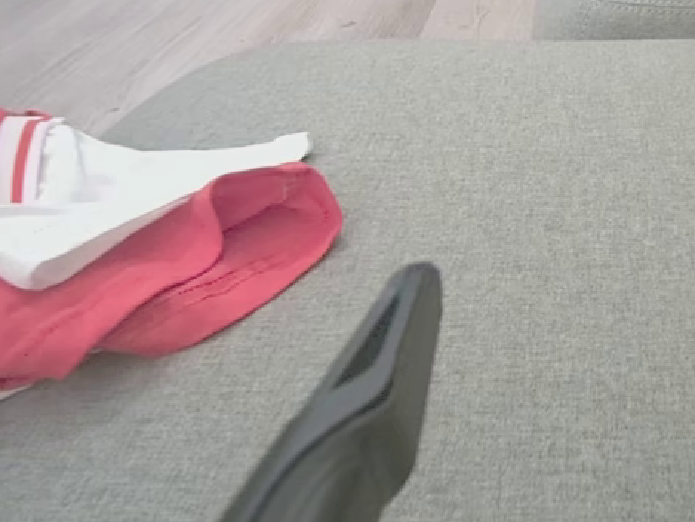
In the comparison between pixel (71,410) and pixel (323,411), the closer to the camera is pixel (323,411).
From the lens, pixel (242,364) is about twenty-five centimetres away.
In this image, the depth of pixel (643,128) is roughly thirty-one centimetres.
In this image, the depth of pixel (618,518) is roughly eighteen centimetres.
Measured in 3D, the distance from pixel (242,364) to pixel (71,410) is five centimetres.
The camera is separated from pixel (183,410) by twenty-four centimetres.
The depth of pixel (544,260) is twenty-five centimetres.
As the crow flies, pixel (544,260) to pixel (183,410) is twelve centimetres.
